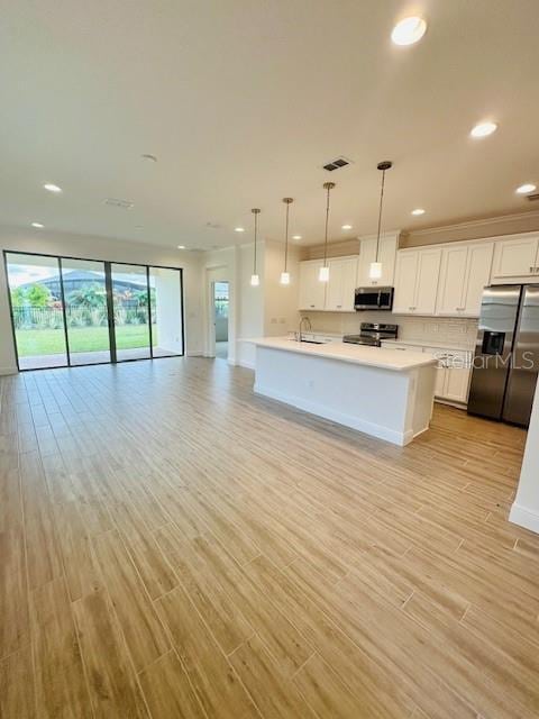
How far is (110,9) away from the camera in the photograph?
57.3 inches

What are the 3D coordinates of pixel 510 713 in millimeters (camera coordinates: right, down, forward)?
(920, 1353, 1133)

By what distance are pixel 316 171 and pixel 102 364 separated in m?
6.39

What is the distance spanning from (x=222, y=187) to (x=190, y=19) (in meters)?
2.12

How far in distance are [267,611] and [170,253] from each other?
7.88 m

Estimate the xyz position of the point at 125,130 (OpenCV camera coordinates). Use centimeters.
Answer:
(-120, -190, 246)

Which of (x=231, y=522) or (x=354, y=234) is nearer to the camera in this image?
(x=231, y=522)

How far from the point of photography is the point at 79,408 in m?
4.26

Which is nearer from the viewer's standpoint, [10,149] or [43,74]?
[43,74]

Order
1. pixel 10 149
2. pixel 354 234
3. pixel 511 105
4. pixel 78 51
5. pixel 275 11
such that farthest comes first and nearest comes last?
1. pixel 354 234
2. pixel 10 149
3. pixel 511 105
4. pixel 78 51
5. pixel 275 11

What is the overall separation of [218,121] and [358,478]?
3.19 meters

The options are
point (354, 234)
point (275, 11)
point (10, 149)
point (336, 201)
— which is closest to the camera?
point (275, 11)

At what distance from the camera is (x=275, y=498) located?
94.1 inches

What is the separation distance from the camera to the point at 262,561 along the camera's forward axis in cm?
180

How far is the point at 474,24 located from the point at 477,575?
2958 mm

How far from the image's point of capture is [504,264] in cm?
417

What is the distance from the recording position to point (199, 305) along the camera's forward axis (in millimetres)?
8492

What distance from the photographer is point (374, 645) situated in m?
1.36

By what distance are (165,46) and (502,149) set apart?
2.78m

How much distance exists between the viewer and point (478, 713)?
3.71ft

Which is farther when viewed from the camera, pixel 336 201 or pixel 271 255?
pixel 271 255

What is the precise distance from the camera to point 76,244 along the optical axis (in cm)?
648

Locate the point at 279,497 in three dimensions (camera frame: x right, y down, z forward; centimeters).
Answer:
(8, 111, 240)
